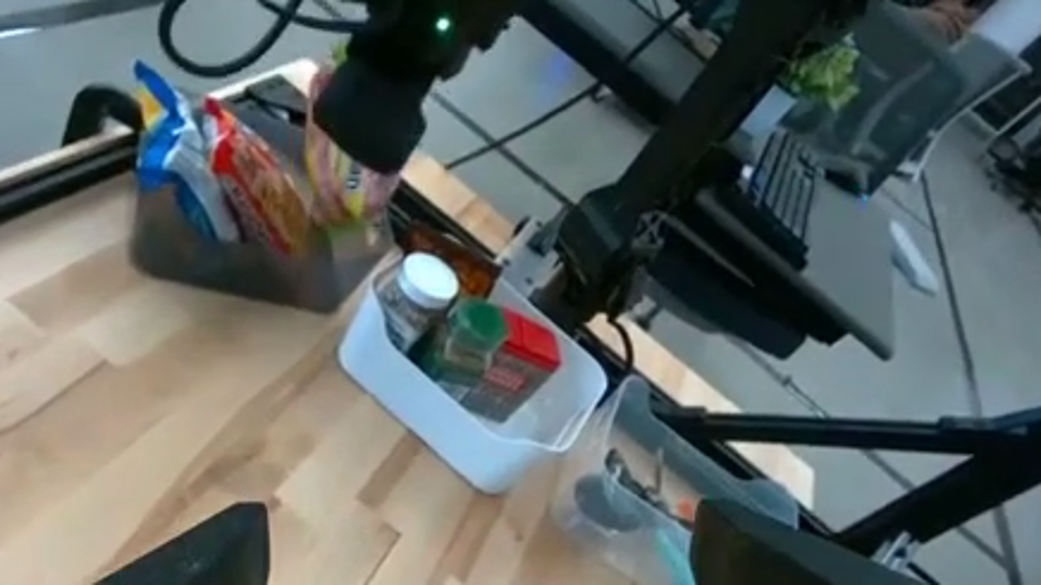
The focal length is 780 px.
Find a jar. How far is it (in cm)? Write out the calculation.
Position in the image: (416, 290)
Edges: (384, 324), (445, 263)
Apparent size = sqrt((445 - 384)^2 + (324 - 263)^2) = 86 px
Real size ≈ 6.4 cm
Distance = focal length * real size / apparent size = 780 * 6.4 / 86 = 58.0 cm
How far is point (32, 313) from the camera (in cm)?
51.4
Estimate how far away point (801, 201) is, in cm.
117.4
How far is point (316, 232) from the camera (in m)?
0.60
